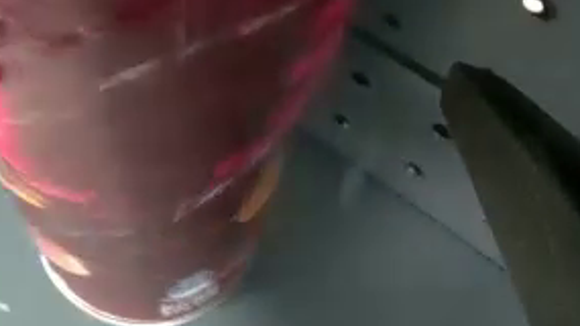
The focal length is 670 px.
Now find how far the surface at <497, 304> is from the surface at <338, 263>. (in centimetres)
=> 4.6 centimetres.
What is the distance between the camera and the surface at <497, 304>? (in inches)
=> 8.6 inches.
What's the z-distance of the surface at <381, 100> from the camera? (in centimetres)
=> 19.3 centimetres.
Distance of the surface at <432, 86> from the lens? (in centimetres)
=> 17.5 centimetres.
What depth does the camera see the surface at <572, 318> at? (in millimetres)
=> 99 millimetres.
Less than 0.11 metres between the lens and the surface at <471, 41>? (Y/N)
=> N.
